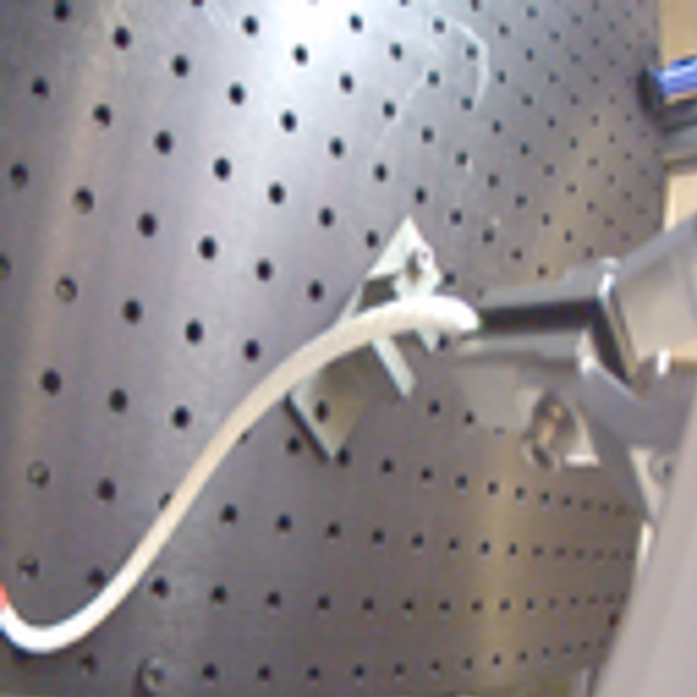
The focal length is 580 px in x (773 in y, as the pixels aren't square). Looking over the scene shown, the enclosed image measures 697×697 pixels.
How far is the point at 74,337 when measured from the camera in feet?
0.61

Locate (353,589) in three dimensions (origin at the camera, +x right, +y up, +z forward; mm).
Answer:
(2, -82, 253)

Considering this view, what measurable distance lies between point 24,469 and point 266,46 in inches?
6.19

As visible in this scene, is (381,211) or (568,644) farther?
(568,644)

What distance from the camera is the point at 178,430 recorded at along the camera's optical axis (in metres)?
0.21

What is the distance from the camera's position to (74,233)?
0.611ft

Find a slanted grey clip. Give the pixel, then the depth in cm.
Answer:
(370, 370), 23.7 cm

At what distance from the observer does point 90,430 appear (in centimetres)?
19.0

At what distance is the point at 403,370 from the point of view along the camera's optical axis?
23.3 cm

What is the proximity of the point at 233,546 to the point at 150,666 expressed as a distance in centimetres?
5.0

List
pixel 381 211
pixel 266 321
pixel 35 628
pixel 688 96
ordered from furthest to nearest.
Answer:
1. pixel 688 96
2. pixel 381 211
3. pixel 266 321
4. pixel 35 628

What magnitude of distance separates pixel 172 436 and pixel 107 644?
0.213ft

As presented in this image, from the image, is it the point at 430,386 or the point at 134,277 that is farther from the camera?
the point at 430,386

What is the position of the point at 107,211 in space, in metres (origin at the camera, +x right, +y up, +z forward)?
(-0.087, 0.037, 0.193)

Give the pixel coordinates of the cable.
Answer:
(227, 430)

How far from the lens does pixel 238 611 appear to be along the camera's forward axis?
22.1 centimetres

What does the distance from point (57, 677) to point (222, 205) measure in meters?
0.15

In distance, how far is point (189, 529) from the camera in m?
0.21

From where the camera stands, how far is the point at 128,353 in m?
0.20
